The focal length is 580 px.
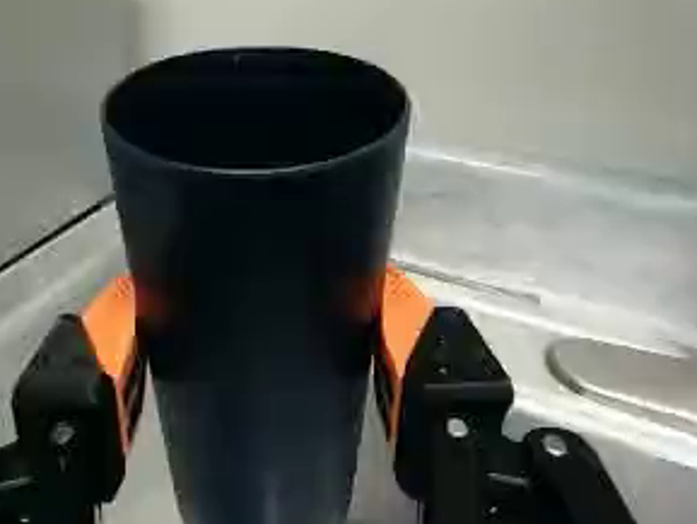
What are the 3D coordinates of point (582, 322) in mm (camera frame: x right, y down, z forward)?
(159, 39, 442)

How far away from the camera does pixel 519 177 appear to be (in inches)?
17.21

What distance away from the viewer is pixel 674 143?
0.415 m

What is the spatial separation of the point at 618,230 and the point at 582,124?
7.8 centimetres

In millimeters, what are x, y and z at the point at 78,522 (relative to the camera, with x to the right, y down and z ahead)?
(-50, 47, 106)

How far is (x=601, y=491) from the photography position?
126mm

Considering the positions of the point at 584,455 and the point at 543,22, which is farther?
the point at 543,22

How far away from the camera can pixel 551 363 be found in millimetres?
398

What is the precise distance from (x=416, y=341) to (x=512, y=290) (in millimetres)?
348

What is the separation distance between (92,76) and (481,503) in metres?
0.401

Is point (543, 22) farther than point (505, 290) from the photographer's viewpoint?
No

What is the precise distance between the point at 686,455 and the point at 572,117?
215 mm

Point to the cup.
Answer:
(261, 310)

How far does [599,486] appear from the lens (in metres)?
0.127

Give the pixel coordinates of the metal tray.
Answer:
[3,377]

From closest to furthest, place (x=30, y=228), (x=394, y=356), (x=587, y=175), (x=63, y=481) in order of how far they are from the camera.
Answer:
(x=63, y=481), (x=394, y=356), (x=30, y=228), (x=587, y=175)

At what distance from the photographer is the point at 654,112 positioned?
1.341 ft

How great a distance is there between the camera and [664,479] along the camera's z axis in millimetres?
361

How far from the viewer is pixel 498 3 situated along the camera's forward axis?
398mm
